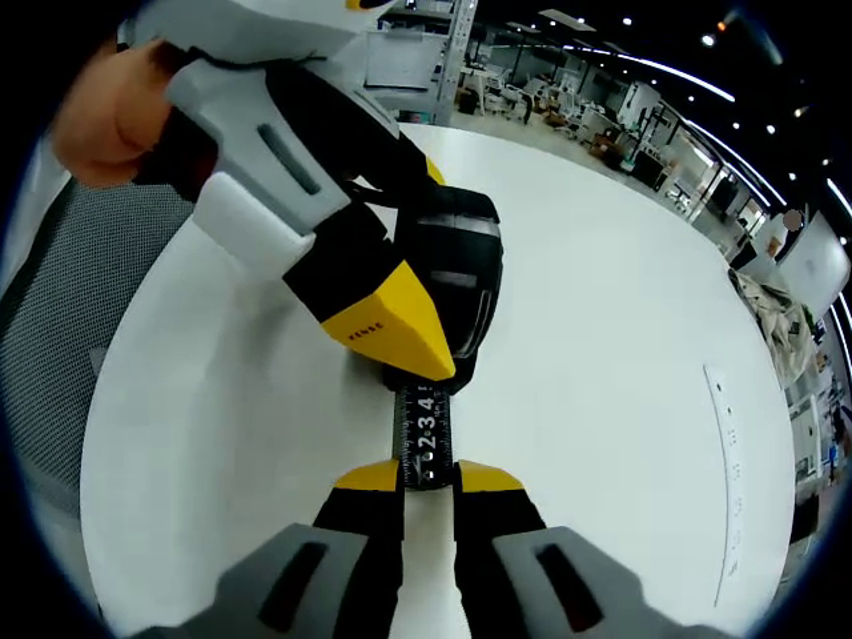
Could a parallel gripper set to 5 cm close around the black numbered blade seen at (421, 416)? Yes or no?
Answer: Yes
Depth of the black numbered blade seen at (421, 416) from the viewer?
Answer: Roughly 12.4 cm from the viewpoint.
